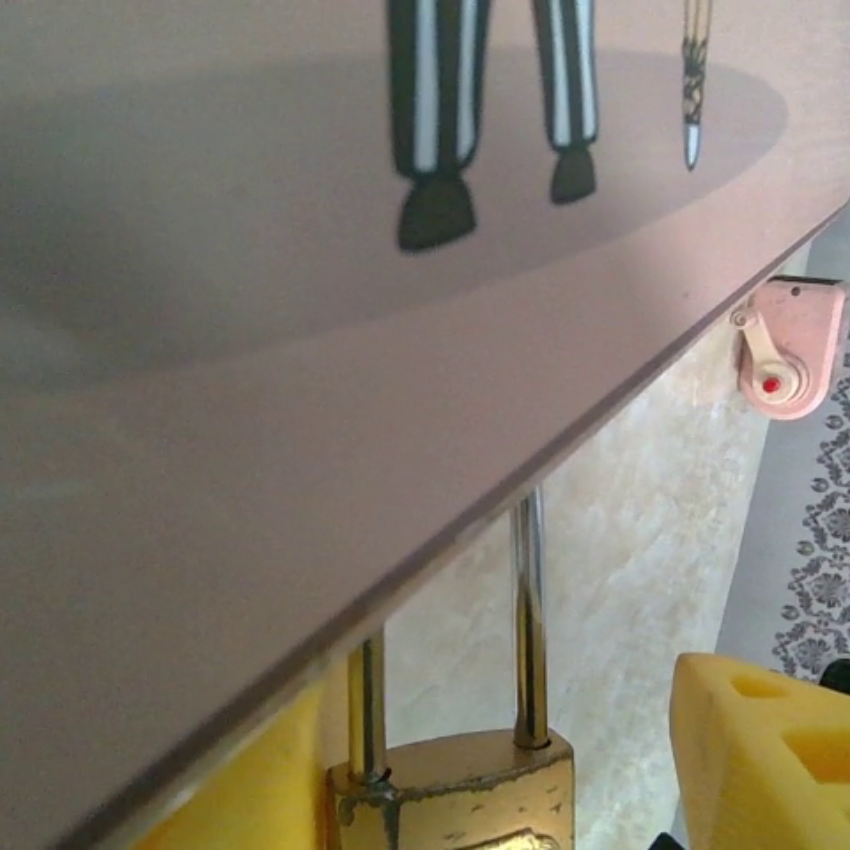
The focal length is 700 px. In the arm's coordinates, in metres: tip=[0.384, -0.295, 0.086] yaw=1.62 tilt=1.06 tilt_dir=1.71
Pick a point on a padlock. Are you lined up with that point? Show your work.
Padlock: pixel (477, 788)
Where the gripper would land if lowered straight down: (181, 551)
Offset right in the image ≈ -0.014 m (measured parallel to the ground, though from here the point appears right of the landing spot)
Offset up in the image ≈ -0.004 m
Image right, in the arm's axes = (cos(yaw), sin(yaw)) = (cos(1.62), sin(1.62)) = (-0.049, 0.999)
Image up, in the arm's axes = (-sin(yaw), cos(yaw)) = (-0.999, -0.049)
Move = offset right × image right + offset up × image up = -0.014 × (-0.049, 0.999) + (-0.004) × (-0.999, -0.049) = (0.005, -0.014) m
Goal = tip + move = (0.384, -0.295) + (0.005, -0.014) = (0.389, -0.309) m
Length of the move = √(0.005² + (-0.014)²) = 0.015 m
Lined up (within 0.02 m)? 0.015 < 0.02, so yes
